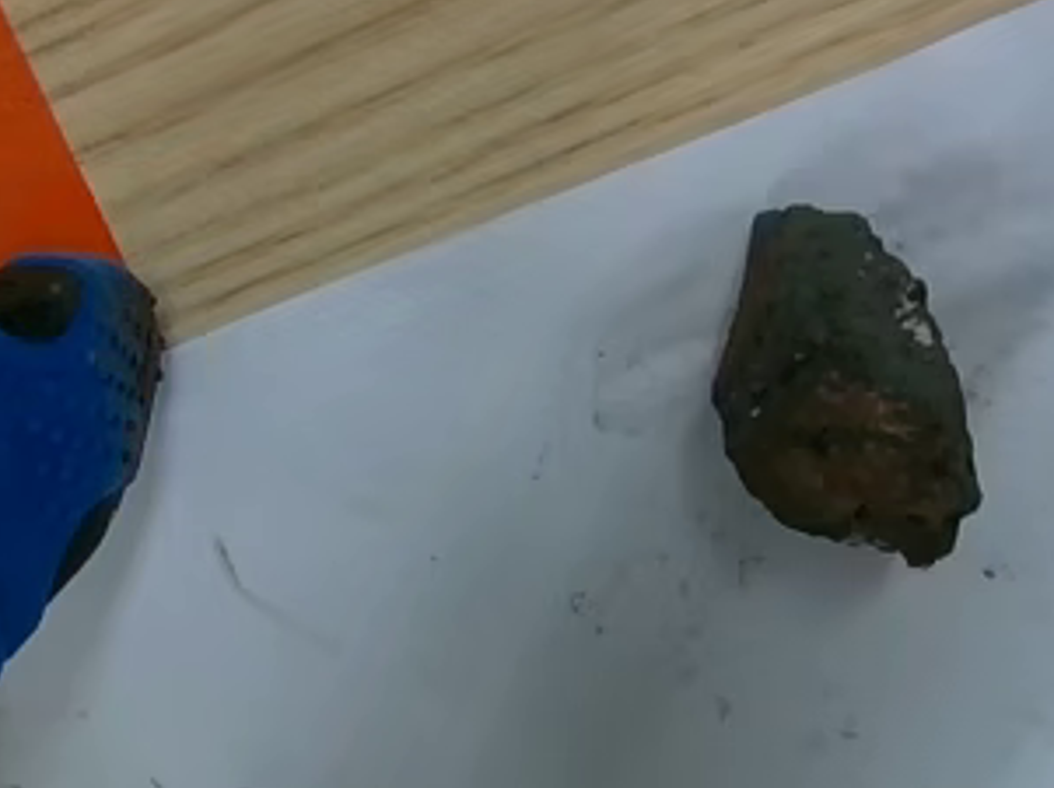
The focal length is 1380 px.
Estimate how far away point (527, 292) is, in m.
0.121
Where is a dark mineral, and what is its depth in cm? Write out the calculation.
Location: (842, 386)
Opposite edges: (791, 209), (875, 546)
Size in the image = sqrt((875 - 791)**2 + (546 - 209)**2) = 347 px
Real size ~ 2.8 cm
Depth = focal length * real size / size in the image = 1380 * 2.8 / 347 = 11.1 cm
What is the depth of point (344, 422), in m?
0.124
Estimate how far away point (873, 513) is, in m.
0.106
